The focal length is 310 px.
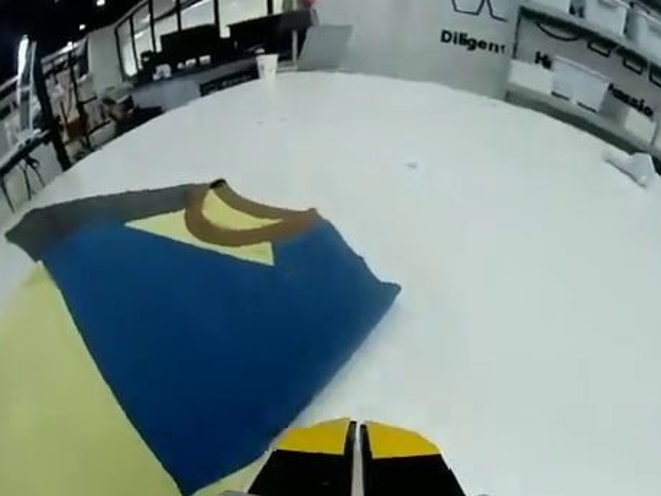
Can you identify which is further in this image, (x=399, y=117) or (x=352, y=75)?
(x=352, y=75)

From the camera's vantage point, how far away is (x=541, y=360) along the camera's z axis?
141mm

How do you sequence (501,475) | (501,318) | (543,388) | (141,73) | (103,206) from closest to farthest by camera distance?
(501,475) → (543,388) → (501,318) → (103,206) → (141,73)

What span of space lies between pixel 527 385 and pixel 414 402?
0.067m

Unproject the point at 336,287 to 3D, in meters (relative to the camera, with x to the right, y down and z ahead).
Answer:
(0.004, 0.024, 0.188)

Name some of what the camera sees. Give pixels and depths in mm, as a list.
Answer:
- blue sleeve [219,339]: 163 mm
- brown collar [240,219]: 253 mm

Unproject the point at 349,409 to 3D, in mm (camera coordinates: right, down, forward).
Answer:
(8, 77, 132)

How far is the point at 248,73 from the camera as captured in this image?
205.1cm

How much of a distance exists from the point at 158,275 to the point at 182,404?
0.109 meters

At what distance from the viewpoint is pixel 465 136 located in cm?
41.0

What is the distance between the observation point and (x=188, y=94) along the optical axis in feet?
6.179

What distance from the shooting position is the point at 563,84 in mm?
1284

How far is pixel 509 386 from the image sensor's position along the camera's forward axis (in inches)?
5.20

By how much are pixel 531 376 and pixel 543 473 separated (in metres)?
0.058

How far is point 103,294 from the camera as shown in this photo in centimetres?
19.4

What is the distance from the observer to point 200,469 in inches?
4.15

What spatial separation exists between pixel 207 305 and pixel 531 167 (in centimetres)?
41.1

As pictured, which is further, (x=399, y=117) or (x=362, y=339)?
(x=399, y=117)
